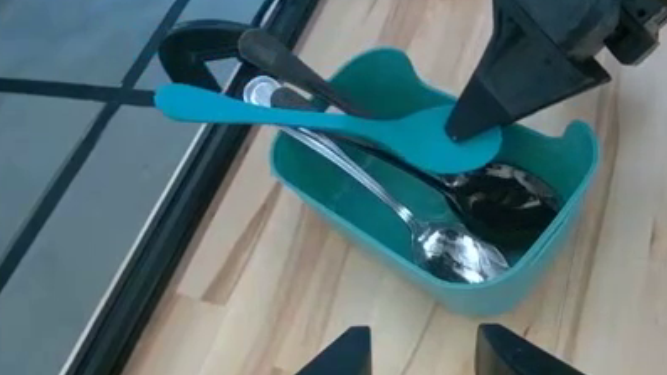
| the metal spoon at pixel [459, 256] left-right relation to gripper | right |
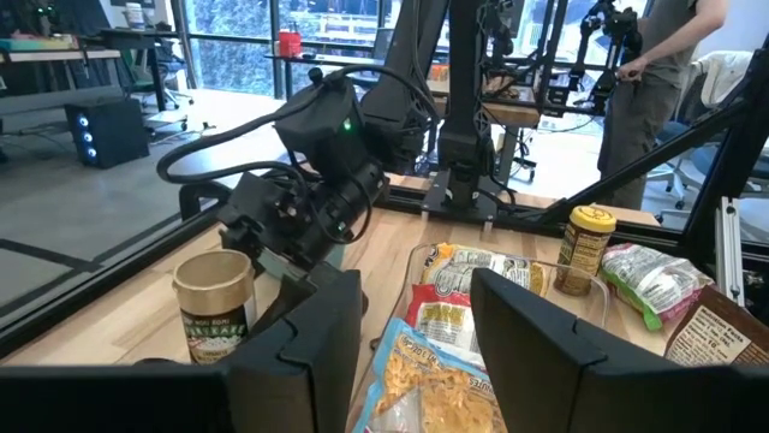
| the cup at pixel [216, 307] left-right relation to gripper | left |
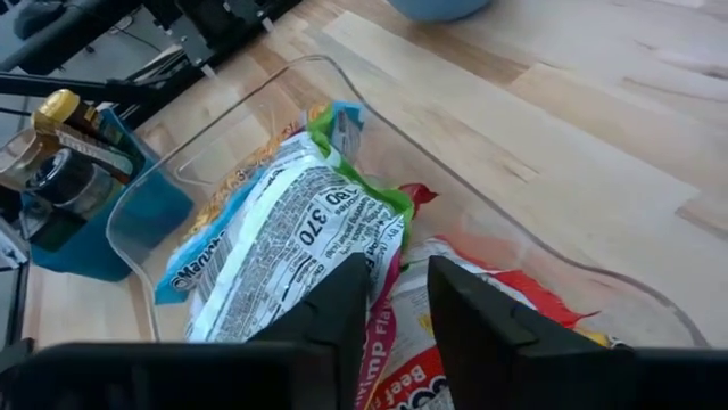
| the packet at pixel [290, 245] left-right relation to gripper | left |
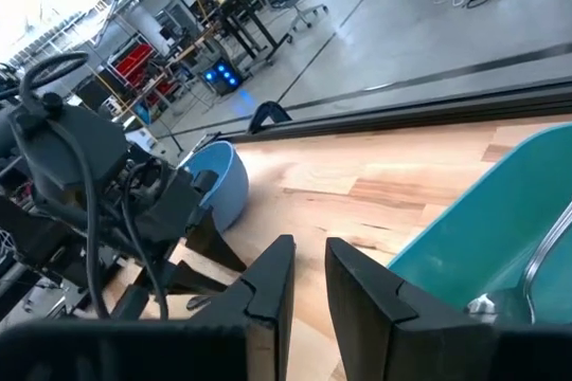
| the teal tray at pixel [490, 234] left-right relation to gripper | right |
